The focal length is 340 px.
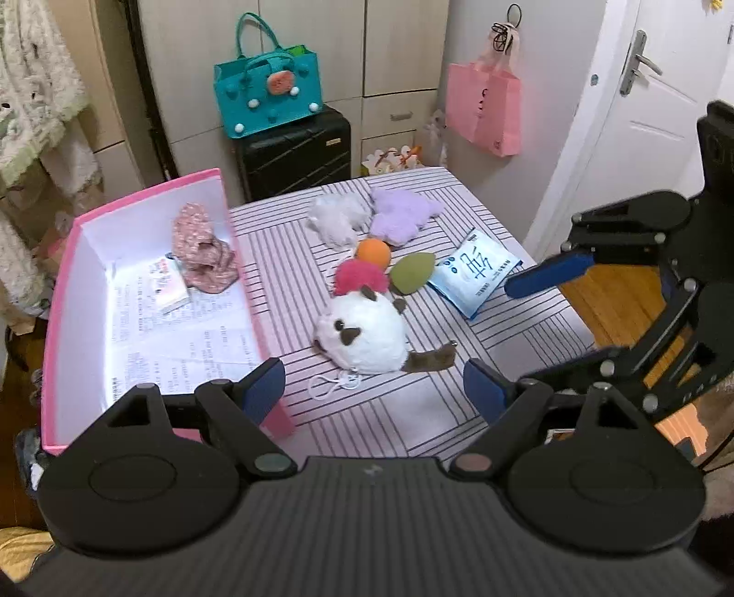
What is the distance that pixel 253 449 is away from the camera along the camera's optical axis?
0.07 meters

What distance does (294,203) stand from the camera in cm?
49.0

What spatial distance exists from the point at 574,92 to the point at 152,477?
1.03 metres

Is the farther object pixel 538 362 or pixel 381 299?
pixel 538 362

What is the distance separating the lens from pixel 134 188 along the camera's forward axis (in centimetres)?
103.4

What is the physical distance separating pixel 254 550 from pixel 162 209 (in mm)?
418

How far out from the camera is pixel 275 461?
6.0 cm

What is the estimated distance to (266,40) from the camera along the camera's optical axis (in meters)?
0.81

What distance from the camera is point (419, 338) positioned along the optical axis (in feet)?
1.18

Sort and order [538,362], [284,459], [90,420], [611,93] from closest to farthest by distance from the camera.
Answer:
[284,459], [90,420], [538,362], [611,93]

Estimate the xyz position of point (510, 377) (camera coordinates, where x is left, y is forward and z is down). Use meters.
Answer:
(-0.149, 0.332, 0.100)

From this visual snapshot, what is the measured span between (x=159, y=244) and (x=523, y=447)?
452mm

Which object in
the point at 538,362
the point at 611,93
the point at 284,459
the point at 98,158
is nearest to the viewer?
the point at 284,459

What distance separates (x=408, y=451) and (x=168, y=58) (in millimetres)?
1094

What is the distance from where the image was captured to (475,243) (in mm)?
429

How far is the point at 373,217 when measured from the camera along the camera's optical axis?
1.440ft

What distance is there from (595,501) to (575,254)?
0.563ft

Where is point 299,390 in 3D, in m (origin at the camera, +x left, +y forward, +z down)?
(0.068, 0.316, 0.103)

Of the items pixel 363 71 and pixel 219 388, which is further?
pixel 363 71

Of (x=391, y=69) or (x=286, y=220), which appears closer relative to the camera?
(x=286, y=220)

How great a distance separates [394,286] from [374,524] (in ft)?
1.20

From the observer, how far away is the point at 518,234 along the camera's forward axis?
3.672 ft

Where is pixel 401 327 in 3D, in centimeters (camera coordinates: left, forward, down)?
(-2.9, 31.1, 4.0)
